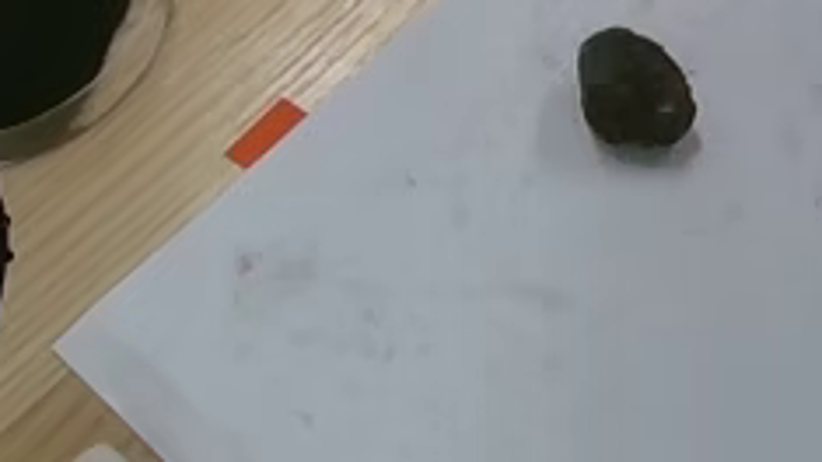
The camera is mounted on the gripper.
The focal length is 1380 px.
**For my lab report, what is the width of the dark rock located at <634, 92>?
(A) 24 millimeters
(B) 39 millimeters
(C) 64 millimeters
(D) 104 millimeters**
A

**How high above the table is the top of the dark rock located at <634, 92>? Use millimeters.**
15 millimeters

